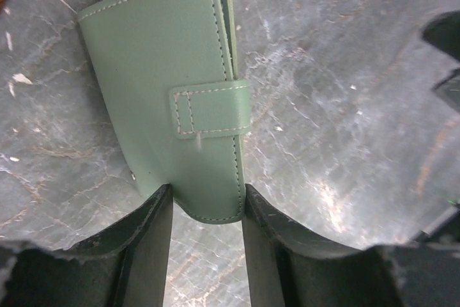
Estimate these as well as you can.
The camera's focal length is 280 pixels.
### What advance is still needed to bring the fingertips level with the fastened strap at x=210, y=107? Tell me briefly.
Close to 0.008 meters.

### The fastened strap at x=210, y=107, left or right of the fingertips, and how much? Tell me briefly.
0.002 meters right.

